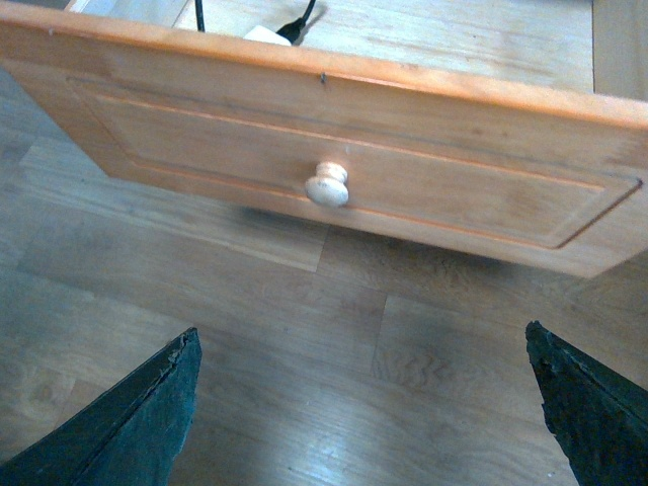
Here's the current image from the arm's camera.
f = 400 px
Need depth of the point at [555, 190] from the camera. 196 mm.
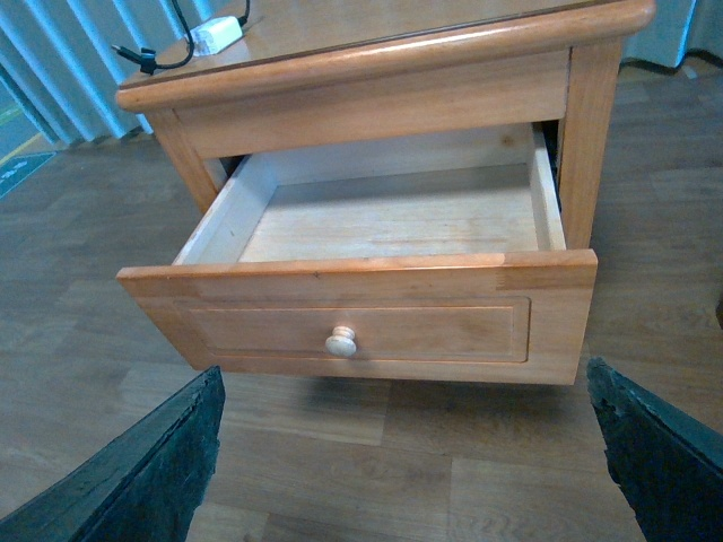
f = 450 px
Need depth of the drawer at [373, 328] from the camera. 358 mm.
